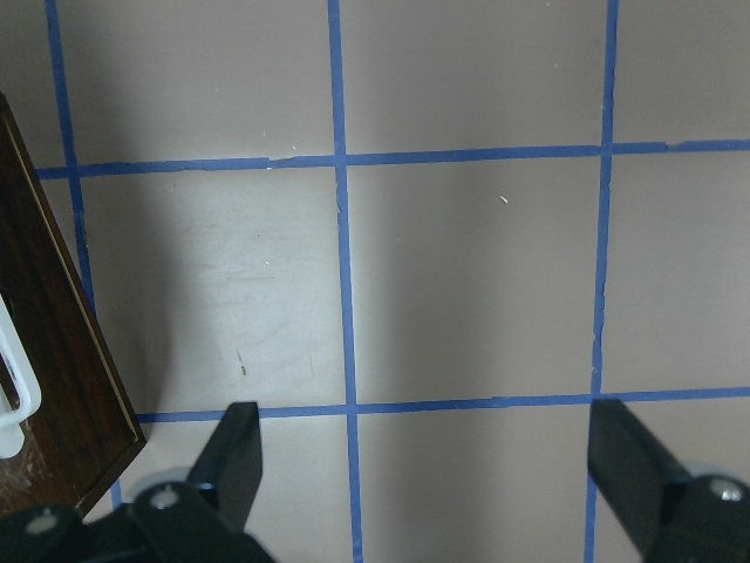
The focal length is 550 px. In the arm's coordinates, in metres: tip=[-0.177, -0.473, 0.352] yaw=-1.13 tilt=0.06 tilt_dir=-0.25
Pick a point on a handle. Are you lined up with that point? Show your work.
Handle: at (12, 348)
Going straight down, the gripper lands at: (392, 259)
Error right in the picture ≈ -0.244 m
Error up in the picture ≈ -0.031 m
Picture right, in the arm's axes = (cos(yaw), sin(yaw)) = (cos(-1.13), sin(-1.13)) = (0.427, -0.904)
Picture up, in the arm's axes = (-sin(yaw), cos(yaw)) = (0.904, 0.427)
Move = error right × picture right + error up × picture up = -0.244 × (0.427, -0.904) + (-0.031) × (0.904, 0.427) = (-0.132, 0.207) m
Goal = tip + move = (-0.177, -0.473) + (-0.132, 0.207) = (-0.309, -0.266) m
Distance to move = √((-0.132)² + 0.207²) = 0.246 m
Lined up (within 0.02 m)? 0.246 ≥ 0.02, so no
